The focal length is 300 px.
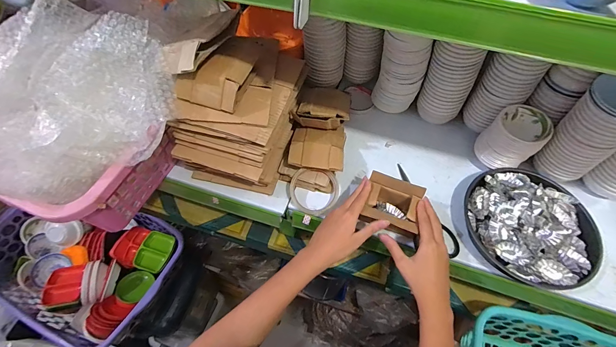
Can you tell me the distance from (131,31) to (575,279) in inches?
29.18

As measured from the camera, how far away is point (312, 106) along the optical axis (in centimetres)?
59.8

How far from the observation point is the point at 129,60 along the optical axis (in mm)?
405

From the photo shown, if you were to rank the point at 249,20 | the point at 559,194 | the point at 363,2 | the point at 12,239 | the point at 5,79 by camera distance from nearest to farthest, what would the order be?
1. the point at 363,2
2. the point at 5,79
3. the point at 559,194
4. the point at 249,20
5. the point at 12,239

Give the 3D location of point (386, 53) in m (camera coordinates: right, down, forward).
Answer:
(0.151, -0.231, 0.583)

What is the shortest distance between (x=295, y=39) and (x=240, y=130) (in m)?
0.396

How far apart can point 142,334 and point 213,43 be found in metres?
0.785

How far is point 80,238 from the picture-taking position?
793 millimetres

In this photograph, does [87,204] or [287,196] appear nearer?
[87,204]

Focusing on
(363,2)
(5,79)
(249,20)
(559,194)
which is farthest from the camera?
(249,20)

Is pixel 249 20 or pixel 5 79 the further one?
pixel 249 20

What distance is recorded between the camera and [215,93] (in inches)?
18.07

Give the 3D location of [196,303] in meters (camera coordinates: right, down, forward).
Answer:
(-0.350, 0.408, 0.946)

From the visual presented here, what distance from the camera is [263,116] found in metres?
0.481

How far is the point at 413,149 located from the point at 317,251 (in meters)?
0.316

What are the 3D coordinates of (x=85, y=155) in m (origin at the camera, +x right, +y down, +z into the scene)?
(-0.315, -0.025, 0.427)

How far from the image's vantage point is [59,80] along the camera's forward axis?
1.328 feet

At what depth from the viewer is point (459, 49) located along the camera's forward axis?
52.0cm

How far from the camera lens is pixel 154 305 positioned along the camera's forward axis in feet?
2.599

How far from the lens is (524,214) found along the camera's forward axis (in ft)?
1.680

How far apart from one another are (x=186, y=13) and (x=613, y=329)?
3.262 feet

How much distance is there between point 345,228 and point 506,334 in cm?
44.4
